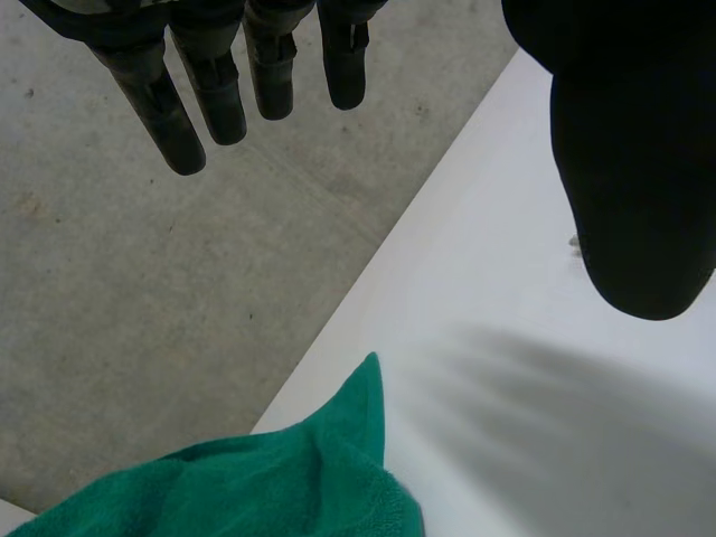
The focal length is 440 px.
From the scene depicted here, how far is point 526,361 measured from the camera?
0.27 metres

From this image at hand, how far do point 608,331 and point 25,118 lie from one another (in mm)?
669

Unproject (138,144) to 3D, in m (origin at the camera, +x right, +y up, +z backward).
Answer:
(-0.295, 0.170, -0.582)

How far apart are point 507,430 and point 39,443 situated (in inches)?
23.84

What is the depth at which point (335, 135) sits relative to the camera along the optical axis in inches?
26.21

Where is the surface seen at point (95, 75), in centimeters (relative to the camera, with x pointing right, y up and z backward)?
(-34.1, 25.5, -56.3)

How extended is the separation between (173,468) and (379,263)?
14.68 inches

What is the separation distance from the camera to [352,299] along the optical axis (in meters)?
0.64

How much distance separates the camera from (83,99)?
56.0cm

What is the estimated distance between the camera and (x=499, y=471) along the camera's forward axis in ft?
0.78

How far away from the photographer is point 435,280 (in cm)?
44.4

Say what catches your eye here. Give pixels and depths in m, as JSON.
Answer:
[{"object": "green cloth", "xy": [280, 481], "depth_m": 0.332}]

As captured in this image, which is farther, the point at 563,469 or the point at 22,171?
the point at 22,171

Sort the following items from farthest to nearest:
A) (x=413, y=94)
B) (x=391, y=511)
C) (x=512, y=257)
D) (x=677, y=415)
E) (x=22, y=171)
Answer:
(x=413, y=94)
(x=22, y=171)
(x=512, y=257)
(x=391, y=511)
(x=677, y=415)

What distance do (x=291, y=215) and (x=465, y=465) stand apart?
46.9 cm

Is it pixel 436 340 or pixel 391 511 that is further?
pixel 436 340

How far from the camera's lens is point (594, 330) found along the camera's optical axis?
0.24 meters

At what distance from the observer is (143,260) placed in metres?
0.59
